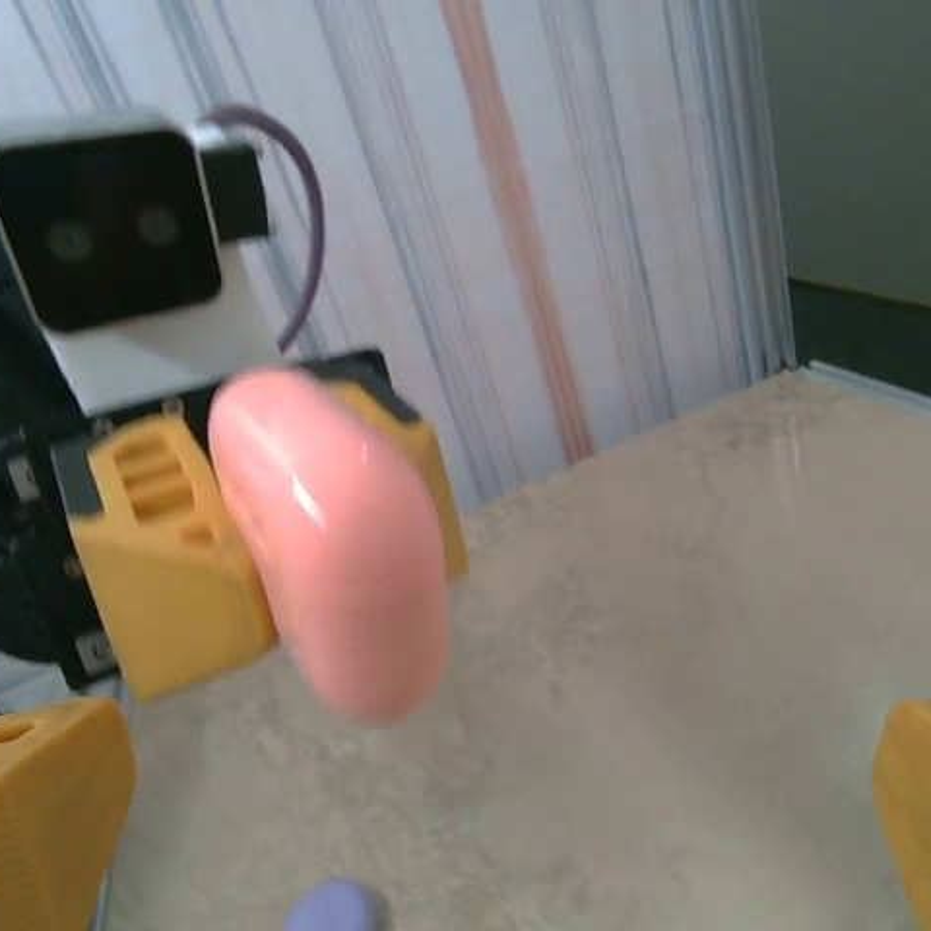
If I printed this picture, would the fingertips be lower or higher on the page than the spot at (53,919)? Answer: Higher.
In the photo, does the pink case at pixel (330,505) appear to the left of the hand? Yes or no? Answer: yes
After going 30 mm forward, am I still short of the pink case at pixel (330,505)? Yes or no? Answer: no
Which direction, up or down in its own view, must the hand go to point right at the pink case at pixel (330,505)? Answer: Up.
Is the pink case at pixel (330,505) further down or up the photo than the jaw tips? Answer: Up.
